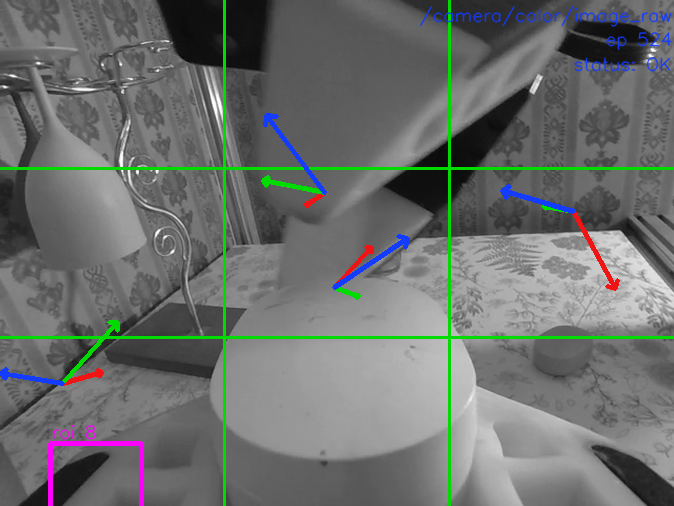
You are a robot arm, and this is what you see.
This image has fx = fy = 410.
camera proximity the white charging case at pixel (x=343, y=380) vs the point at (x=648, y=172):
the white charging case at pixel (x=343, y=380)
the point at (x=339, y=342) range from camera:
3 in
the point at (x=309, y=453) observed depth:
2 in
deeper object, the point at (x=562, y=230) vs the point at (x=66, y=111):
the point at (x=562, y=230)
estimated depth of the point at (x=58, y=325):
20 in
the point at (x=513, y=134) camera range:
27 in
